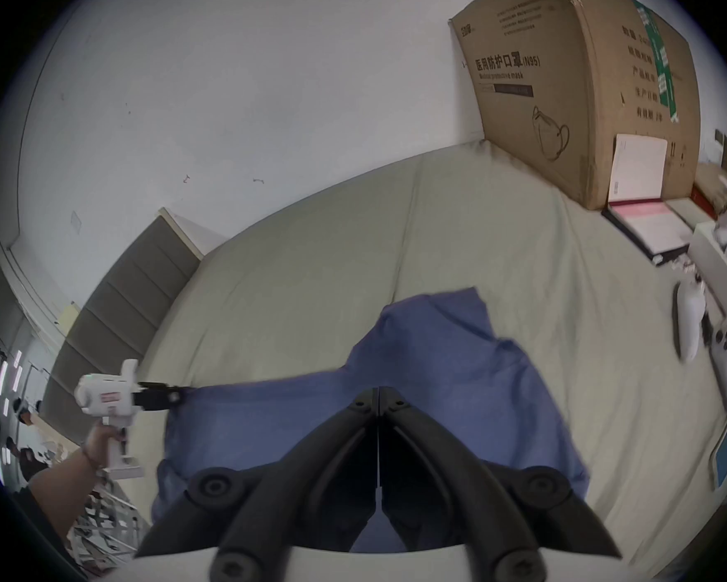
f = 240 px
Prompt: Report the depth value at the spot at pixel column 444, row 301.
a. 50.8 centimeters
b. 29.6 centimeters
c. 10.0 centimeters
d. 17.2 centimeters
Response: b

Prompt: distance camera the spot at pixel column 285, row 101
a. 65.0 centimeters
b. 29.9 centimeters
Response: a

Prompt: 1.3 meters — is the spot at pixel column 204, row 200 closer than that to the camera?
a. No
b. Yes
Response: b

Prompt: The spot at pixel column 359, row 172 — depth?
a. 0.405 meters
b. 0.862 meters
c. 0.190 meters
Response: b

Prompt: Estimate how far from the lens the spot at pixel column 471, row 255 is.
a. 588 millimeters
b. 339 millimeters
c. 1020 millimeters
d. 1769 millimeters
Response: b

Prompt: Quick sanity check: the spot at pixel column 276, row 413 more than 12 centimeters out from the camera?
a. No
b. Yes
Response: b

